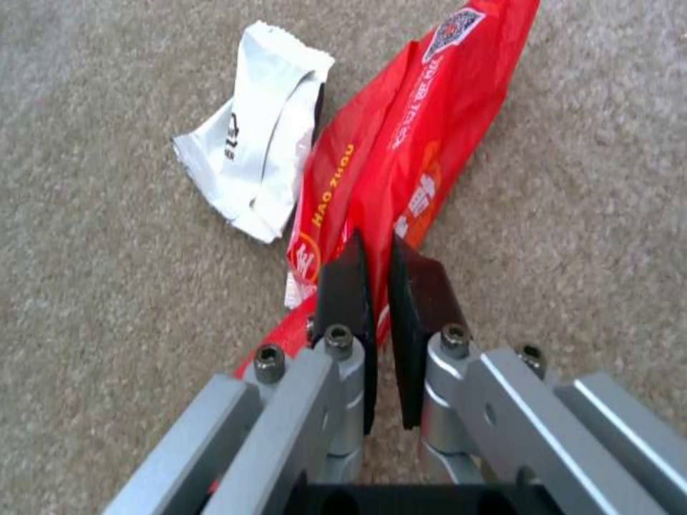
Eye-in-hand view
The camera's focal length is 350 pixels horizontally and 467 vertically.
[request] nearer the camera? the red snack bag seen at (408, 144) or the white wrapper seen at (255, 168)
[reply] the red snack bag
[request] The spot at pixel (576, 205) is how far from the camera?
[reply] 15.1 cm
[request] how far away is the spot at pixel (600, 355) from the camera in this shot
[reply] 13.2 cm
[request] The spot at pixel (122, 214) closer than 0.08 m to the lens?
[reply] no
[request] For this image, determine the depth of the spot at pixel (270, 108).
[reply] 16.8 cm
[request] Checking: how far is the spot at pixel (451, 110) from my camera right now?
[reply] 13.9 cm
